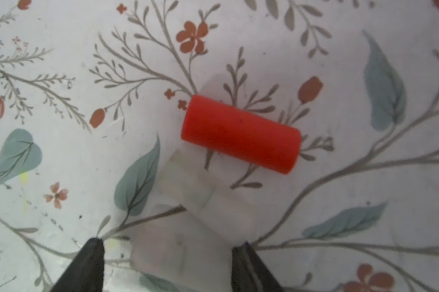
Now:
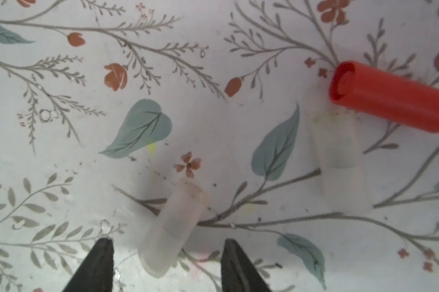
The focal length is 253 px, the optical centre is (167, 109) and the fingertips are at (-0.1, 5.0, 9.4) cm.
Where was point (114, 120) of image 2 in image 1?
out of view
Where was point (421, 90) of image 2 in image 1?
[260, 127]
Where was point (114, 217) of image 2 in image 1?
out of view
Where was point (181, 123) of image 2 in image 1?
[50, 154]
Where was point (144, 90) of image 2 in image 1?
[18, 120]
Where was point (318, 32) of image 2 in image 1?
[178, 63]
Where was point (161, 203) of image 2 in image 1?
[32, 232]
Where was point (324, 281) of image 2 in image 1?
out of view
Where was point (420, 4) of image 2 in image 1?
[282, 31]
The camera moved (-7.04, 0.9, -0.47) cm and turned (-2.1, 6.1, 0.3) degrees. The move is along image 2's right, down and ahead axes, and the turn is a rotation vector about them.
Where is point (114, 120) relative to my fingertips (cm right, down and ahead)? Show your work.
In image 1: out of view, so can't triangulate
Depth by eye ≈ 11.5 cm
Right of the camera = (x - centre x) * depth / focal length = (114 - 167) * 11.5 / 253 = -2.4 cm
Down from the camera = (y - centre y) * depth / focal length = (120 - 109) * 11.5 / 253 = 0.5 cm
From the fingertips = (right, down, depth) - fingertips = (-2.4, 0.5, 11.5) - (-0.1, 5.0, 9.4) = (-2.3, -4.5, 2.1) cm
Between the fingers? no
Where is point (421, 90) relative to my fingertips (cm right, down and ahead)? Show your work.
In image 1: (260, 127)
Lens distortion: small
Corrected for the turn = (260, 127) rotated by (2.1, -6.1, -0.3) degrees = (230, 117)
Parallax in x = 230 - 421 = -191 px
Pixels from centre = 230 - 167 = 63 px
Depth = (focal length * move right - pixels from centre * move ahead) / parallax = (253 * (-7.04) - 63 * (-0.47)) / (-191) = (-1781.12 - (-29.61)) / (-191) = -1751.51 / (-191) = 9.2 cm
Right of the camera = (x - centre x) * depth / focal length = (421 - 167) * 9.2 / 253 = 9.2 cm
Down from the camera = (y - centre y) * depth / focal length = (90 - 109) * 9.2 / 253 = -0.7 cm
From the fingertips = (right, down, depth) - fingertips = (9.2, -0.7, 9.2) - (-0.1, 5.0, 9.4) = (9.3, -5.7, -0.2) cm
Between the fingers? no
